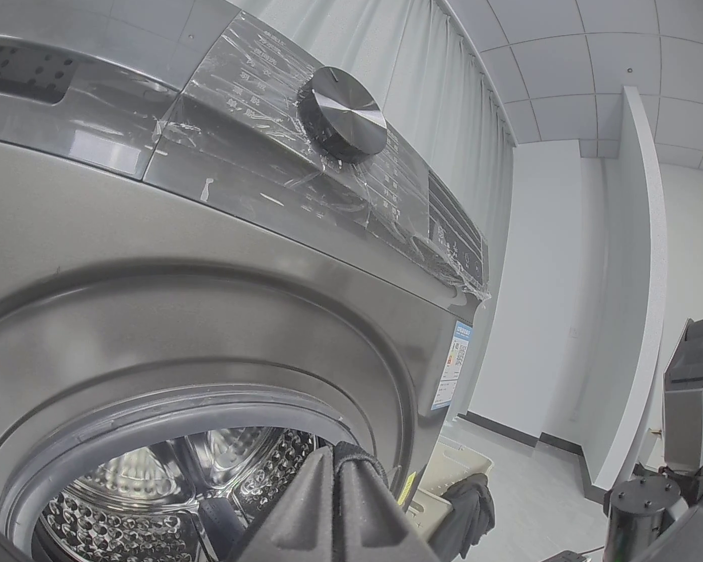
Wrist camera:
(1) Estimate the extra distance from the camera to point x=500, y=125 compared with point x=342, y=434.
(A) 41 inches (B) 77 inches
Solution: B
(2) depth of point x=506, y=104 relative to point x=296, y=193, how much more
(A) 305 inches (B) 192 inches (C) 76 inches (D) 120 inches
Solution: C
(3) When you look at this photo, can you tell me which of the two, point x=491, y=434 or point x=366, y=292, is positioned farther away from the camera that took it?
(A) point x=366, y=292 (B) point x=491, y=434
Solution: B
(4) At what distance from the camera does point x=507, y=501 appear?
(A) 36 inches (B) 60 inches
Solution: A
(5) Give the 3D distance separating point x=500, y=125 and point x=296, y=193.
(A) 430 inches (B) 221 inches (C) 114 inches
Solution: C
